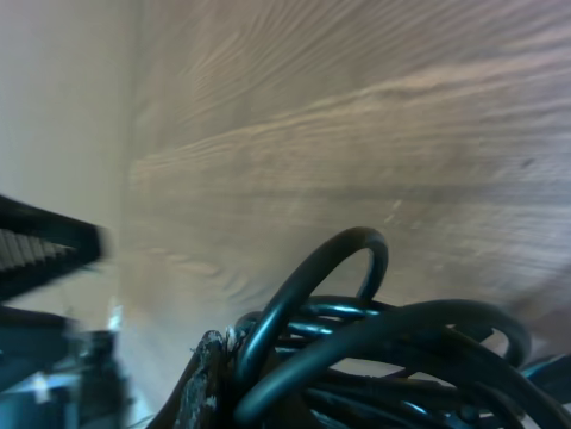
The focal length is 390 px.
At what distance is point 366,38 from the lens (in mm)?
290

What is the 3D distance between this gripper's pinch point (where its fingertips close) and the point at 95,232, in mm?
91

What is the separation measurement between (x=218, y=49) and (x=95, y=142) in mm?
438

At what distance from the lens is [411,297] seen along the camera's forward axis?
0.808 feet

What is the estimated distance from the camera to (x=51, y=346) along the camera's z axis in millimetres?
104

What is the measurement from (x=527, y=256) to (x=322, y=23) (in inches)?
9.51

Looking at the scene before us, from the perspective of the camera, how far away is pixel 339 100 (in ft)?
1.010

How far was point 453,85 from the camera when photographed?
233 mm

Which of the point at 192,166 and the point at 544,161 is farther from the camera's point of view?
the point at 192,166

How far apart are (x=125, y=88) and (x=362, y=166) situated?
2.370 ft

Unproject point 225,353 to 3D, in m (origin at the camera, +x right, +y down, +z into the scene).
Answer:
(-0.013, 0.029, 0.080)

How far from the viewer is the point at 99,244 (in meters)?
0.152

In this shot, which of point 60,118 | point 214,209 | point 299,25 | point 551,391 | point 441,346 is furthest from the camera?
point 60,118

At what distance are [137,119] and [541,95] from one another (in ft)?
2.467

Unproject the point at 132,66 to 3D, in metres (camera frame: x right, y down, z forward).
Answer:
(-0.344, -0.333, 0.833)

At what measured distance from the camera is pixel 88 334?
77.9 cm

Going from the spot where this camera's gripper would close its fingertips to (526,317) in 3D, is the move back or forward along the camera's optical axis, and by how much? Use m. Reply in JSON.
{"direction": "forward", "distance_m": 0.101}

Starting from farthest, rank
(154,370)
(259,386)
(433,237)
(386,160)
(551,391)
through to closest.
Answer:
1. (154,370)
2. (386,160)
3. (433,237)
4. (551,391)
5. (259,386)

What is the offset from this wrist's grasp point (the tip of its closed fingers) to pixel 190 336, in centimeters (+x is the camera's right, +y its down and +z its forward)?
(-11.6, 12.7, 40.6)

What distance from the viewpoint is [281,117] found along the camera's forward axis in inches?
14.53

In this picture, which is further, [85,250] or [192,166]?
[192,166]

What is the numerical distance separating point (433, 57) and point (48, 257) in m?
0.239

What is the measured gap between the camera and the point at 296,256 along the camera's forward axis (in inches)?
13.25

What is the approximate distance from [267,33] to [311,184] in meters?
0.182

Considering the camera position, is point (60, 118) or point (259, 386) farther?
point (60, 118)

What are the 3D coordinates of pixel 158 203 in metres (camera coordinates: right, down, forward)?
(-0.217, -0.019, 0.642)

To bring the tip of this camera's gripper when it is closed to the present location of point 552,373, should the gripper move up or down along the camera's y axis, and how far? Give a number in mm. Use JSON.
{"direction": "down", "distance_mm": 34}
